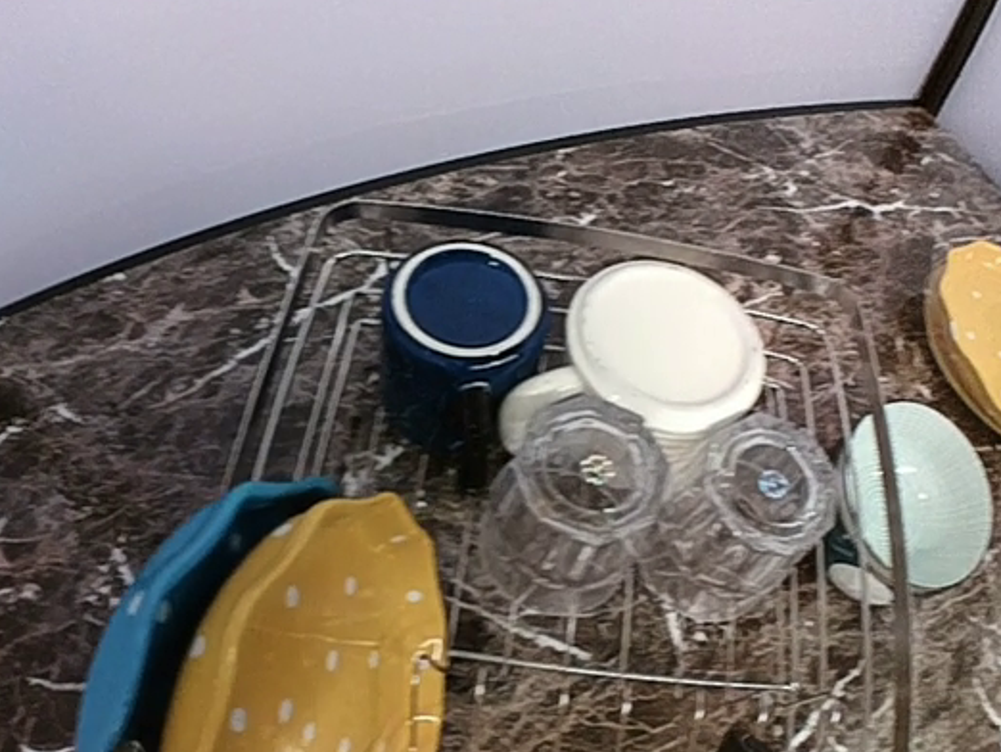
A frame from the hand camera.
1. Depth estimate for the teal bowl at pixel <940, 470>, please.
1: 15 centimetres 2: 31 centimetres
2
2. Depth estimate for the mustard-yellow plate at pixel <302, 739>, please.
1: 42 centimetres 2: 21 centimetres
2
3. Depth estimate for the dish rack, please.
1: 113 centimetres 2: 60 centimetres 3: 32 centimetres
3
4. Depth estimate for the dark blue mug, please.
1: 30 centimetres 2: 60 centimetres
1
